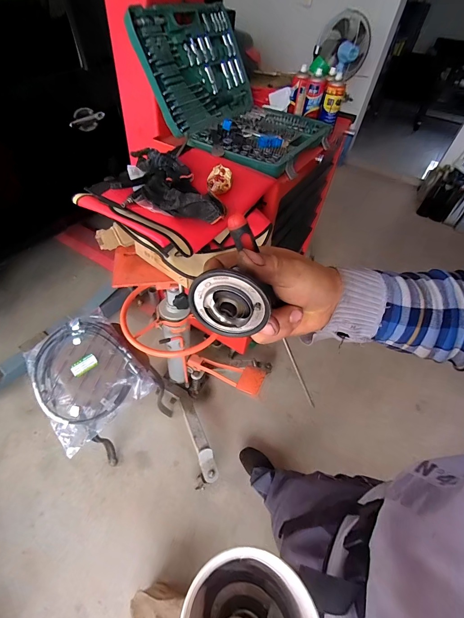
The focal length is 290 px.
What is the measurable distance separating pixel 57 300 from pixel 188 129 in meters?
1.413

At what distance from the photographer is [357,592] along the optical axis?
1.024 ft

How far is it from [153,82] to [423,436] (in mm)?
1820

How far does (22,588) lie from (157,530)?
1.449 feet

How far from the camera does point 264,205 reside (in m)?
0.856

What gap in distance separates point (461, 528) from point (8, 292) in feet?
6.799

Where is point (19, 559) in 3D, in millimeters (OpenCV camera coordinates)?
(-730, 856, 1015)

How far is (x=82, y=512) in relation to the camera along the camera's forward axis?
3.679 ft

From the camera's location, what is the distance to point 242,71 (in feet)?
3.524

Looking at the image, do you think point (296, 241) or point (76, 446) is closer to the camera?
point (76, 446)

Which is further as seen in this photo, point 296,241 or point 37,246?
point 37,246

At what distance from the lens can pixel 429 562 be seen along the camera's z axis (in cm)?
24.5

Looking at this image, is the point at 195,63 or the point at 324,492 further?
the point at 195,63

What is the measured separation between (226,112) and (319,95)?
339 mm

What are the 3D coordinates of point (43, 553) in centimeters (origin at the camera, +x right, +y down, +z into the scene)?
(-65.7, 85.0, 103.3)

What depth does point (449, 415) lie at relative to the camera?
1481 mm

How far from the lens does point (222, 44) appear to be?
0.991 m

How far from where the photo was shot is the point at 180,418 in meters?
1.369

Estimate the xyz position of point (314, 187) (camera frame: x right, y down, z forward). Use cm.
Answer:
(35.6, -52.8, 126.0)

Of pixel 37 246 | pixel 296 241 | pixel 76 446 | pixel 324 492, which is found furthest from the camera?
pixel 37 246

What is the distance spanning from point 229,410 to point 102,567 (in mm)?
694

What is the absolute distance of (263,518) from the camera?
1.163 meters

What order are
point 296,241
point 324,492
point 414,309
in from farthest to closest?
point 296,241 → point 324,492 → point 414,309
